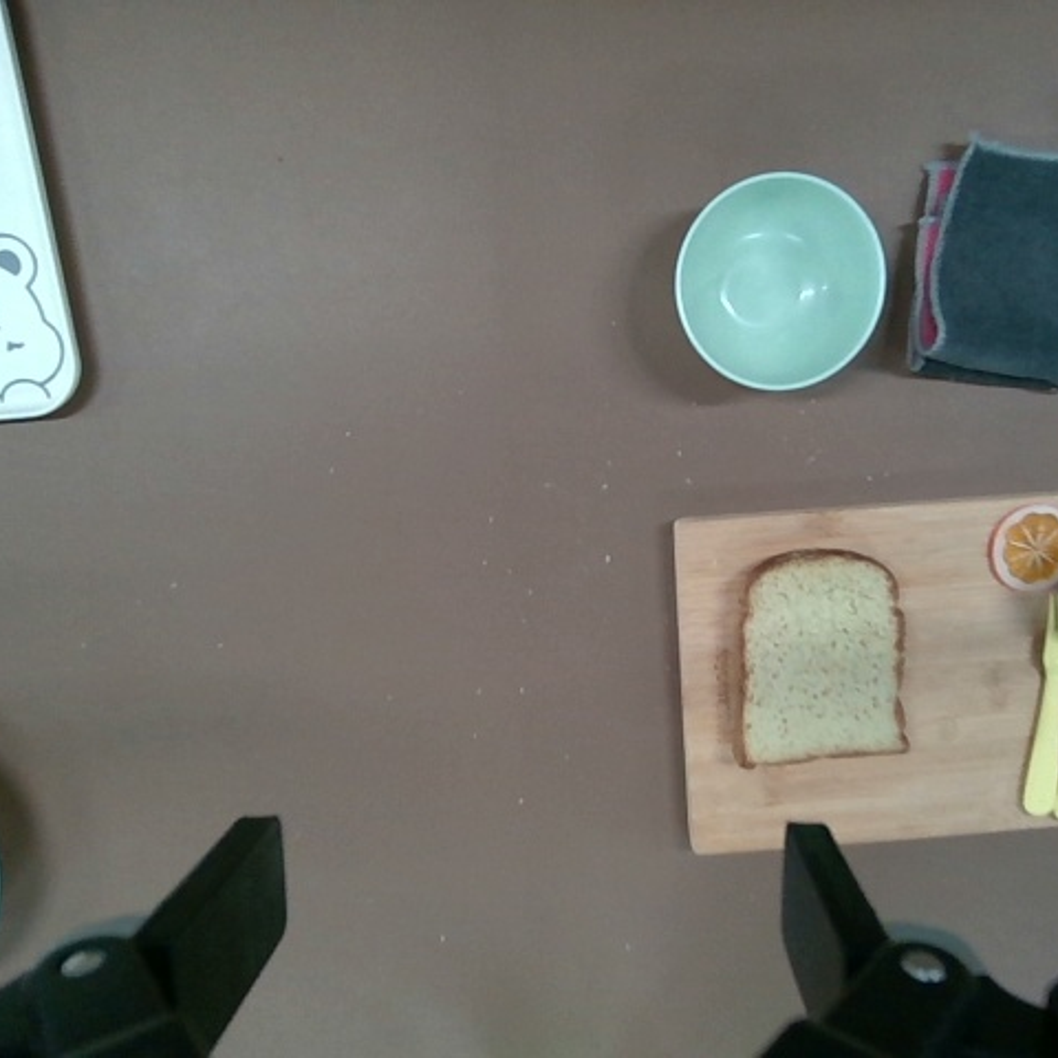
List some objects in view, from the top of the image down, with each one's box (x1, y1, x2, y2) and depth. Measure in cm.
mint green bowl: [674, 172, 886, 390]; 52.1 cm
bread slice: [736, 549, 908, 767]; 55.9 cm

